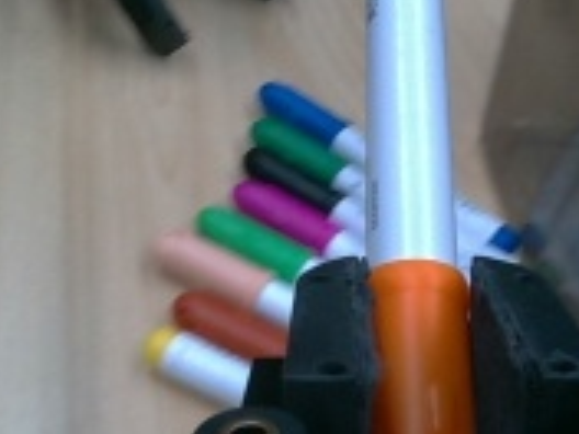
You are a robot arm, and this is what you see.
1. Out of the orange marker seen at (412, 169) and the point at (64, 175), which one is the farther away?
the point at (64, 175)
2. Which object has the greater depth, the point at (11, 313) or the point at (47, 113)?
the point at (47, 113)
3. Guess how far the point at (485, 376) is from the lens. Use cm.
around 8.9 centimetres
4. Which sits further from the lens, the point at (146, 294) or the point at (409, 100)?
the point at (146, 294)
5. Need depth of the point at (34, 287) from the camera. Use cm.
around 26.2 centimetres
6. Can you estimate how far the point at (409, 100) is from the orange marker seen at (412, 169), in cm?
around 1.9 centimetres
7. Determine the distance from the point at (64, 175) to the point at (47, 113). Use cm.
around 4.0 centimetres
